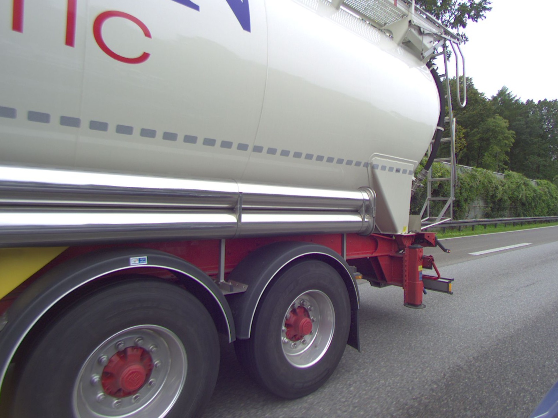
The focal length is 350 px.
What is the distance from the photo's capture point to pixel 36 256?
2.08 metres

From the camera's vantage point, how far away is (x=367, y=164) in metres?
3.42

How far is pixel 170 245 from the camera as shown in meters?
3.92

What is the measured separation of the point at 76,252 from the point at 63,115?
820 millimetres

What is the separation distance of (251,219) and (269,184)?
0.46 meters

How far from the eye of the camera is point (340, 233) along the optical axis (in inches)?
134

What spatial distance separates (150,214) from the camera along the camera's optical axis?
384 centimetres

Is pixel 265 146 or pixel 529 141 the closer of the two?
pixel 265 146

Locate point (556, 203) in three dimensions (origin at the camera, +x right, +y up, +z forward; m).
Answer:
(30.11, 0.59, 36.25)

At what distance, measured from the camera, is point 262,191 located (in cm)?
240

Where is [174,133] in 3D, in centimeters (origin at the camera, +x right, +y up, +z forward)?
(-62, 43, 210)

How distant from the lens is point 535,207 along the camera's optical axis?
33491 millimetres

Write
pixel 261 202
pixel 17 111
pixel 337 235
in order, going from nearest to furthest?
pixel 17 111, pixel 261 202, pixel 337 235

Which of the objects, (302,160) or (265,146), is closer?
(265,146)

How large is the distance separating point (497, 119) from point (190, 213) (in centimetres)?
5616

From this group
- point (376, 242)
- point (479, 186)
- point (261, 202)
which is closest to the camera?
point (261, 202)

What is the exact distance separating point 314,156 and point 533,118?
265ft

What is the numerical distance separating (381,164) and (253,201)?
1.58 m

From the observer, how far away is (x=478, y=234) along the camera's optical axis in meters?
18.3

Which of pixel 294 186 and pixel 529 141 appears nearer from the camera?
pixel 294 186

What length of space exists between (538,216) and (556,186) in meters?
12.1

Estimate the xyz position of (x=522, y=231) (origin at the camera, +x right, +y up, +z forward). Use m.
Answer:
(15.31, -1.37, 21.09)

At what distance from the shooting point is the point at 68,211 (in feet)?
10.7
